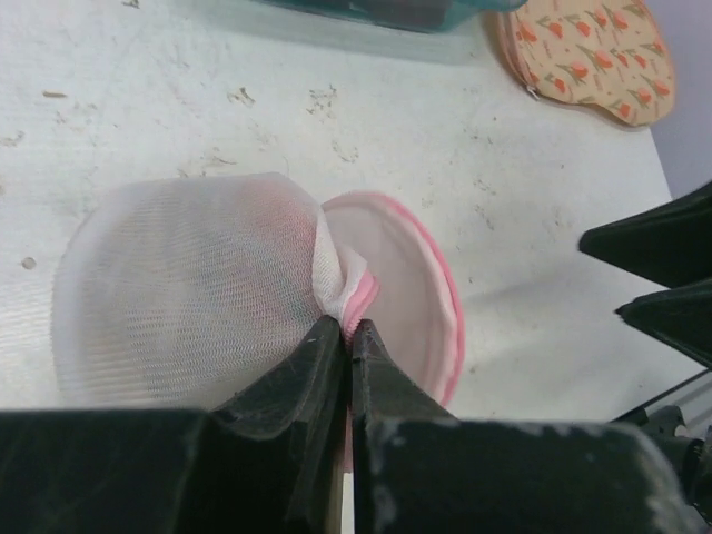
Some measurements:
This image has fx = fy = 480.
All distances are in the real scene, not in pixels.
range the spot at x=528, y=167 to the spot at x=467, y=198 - 4.1 in.
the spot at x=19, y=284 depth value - 10.9 in.
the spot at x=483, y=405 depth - 16.4 in.
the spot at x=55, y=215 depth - 11.5 in.
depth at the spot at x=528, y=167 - 20.3 in.
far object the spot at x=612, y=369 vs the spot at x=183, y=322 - The spot at x=612, y=369.
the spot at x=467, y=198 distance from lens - 18.2 in.
